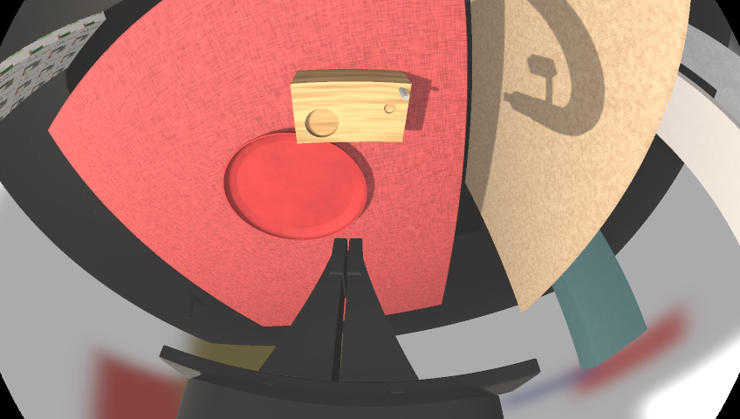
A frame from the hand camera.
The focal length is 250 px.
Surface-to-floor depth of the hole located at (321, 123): 0.6 cm
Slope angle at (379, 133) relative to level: 0°
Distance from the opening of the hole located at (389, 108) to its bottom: 0.4 cm
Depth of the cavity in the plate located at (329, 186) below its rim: 1.5 cm
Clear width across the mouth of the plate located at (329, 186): 25.3 cm
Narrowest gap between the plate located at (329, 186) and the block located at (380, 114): 0.4 cm
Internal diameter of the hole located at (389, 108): 1.4 cm
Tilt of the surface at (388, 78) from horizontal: 90°
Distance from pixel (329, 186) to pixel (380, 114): 18.2 cm
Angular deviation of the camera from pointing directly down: 48°
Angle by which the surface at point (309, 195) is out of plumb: 90°
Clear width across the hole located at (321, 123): 4.1 cm
